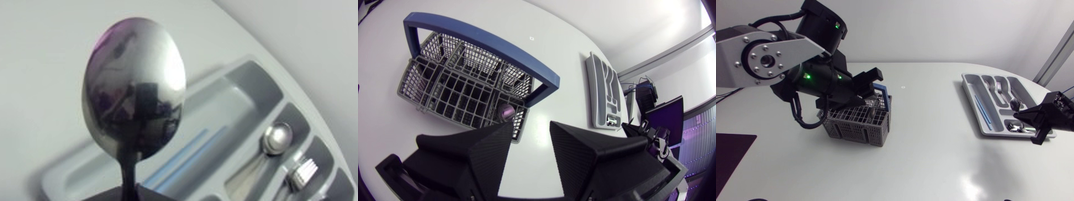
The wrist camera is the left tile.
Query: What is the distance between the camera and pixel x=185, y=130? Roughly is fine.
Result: 13 in
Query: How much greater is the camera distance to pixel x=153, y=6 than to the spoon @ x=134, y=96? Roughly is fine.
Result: 16 in
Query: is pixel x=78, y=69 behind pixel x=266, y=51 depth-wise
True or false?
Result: false
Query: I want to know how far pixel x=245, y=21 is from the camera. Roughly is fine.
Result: 26 in
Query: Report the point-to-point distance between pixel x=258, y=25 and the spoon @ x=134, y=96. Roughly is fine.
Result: 25 in
